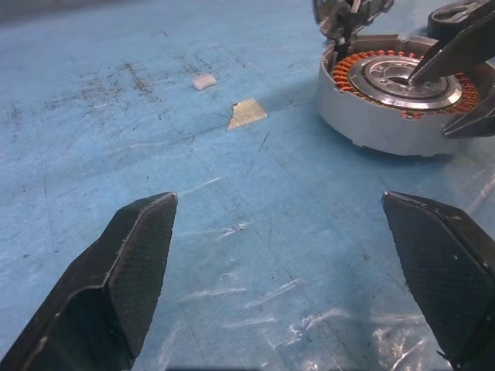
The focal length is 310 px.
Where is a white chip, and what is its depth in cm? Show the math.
Location: (203, 79)
Edge pixels: (194, 85), (213, 76)
Apparent size = sqrt((213 - 194)^2 + (85 - 76)^2) = 21 px
True size: about 1.6 cm
Distance from the camera = focal length * true size / apparent size = 310 * 1.6 / 21 = 23.6 cm
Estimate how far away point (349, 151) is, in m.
0.17
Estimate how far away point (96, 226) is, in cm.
13.6
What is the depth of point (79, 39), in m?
0.29
